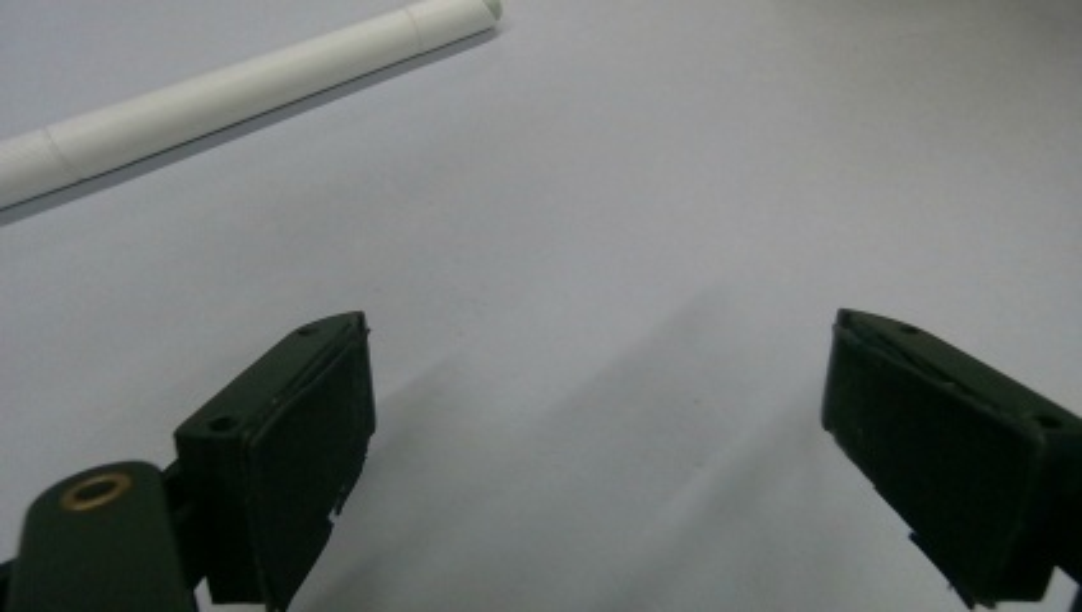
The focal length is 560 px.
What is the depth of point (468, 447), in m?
0.115
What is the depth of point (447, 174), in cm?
14.6
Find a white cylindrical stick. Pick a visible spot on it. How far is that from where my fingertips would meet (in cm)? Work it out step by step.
Where the fingertips would meet: pixel (588, 343), depth ≈ 11.4 cm
White cylindrical stick: pixel (111, 136), depth ≈ 13.0 cm
Forward = object depth − fingertip depth = 13.0 − 11.4 = 1.6 cm
Right of the fingertips ≈ -11.1 cm
Down from the fingertips ≈ -4.8 cm
Straight-line distance = √(forward² + right² + down²) = √(1.6² + (-11.1)² + (-4.8)²) = 12.2 cm
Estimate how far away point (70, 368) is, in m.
0.115
